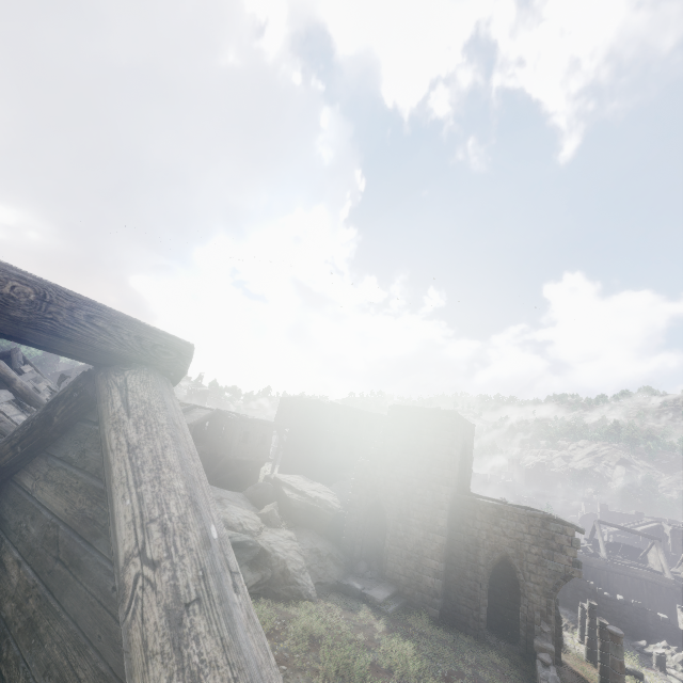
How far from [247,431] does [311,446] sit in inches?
350

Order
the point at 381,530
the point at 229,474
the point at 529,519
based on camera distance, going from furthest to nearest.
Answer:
the point at 229,474 > the point at 381,530 > the point at 529,519

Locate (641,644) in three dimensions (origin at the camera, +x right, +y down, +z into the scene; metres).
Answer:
(20.51, 20.65, 23.31)

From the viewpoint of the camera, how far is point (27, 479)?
2707 mm

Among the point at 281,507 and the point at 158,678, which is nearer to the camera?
the point at 158,678

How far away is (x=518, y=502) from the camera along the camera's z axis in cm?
6525

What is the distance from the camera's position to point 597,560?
32.0 meters

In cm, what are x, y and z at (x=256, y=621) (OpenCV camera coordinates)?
(-35, 115, 140)

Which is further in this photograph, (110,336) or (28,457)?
(28,457)

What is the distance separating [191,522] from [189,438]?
28.3 inches

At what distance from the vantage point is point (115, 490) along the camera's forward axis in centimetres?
168

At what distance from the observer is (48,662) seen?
5.52 feet

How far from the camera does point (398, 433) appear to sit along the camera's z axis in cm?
2125

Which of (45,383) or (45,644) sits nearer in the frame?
(45,644)

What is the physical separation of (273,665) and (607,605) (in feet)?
124

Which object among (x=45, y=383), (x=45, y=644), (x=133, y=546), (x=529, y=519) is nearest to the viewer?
(x=133, y=546)

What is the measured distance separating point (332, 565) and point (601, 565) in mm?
29202

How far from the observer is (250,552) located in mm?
15531

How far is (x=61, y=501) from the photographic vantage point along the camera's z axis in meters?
2.25

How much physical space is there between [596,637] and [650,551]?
22.7m

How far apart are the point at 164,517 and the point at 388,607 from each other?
63.2ft

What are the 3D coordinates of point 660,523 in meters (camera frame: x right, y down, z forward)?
(41.66, 23.79, 44.66)

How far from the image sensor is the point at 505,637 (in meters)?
18.3
